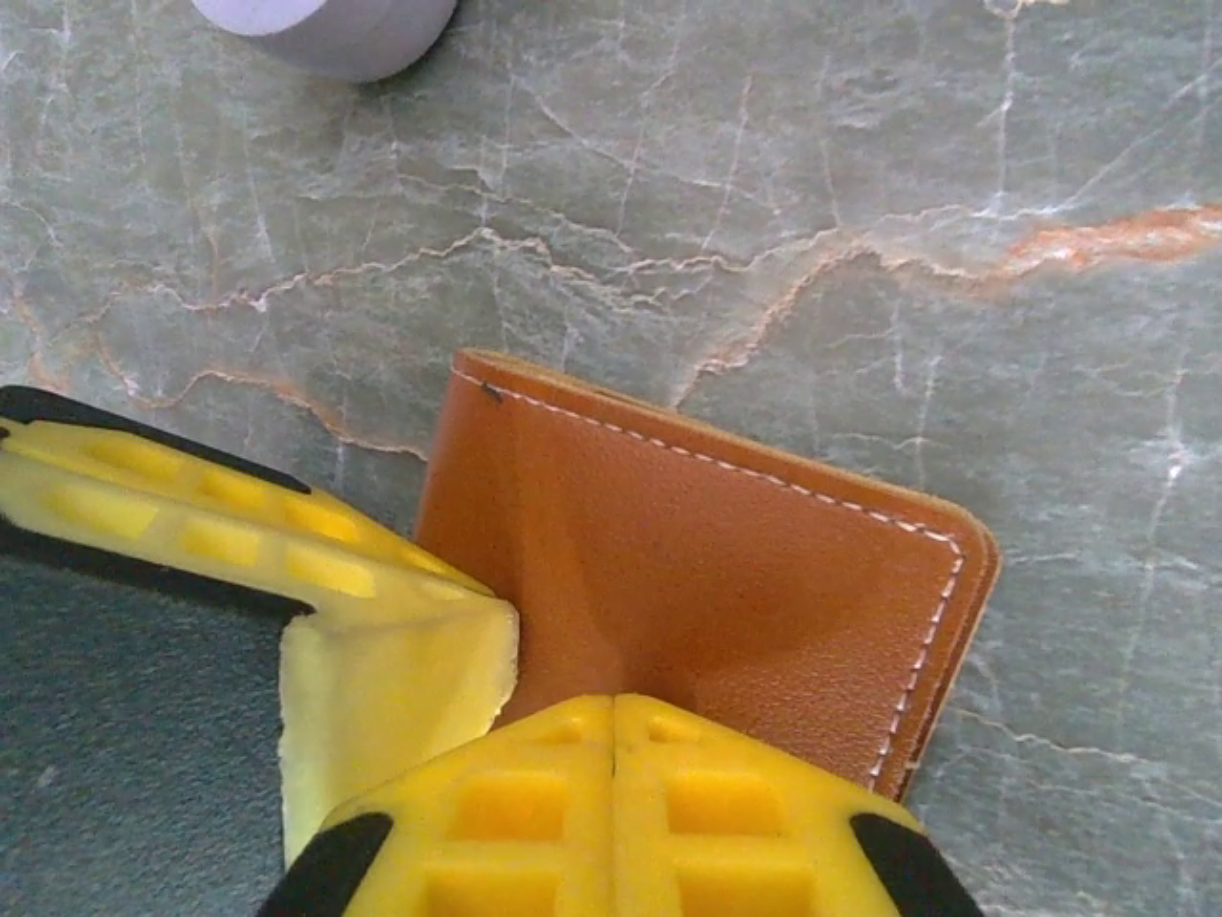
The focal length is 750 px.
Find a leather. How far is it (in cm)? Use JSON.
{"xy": [787, 597], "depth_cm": 8.8}
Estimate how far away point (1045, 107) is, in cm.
8.7
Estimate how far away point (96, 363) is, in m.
0.156
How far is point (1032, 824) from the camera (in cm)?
9.4
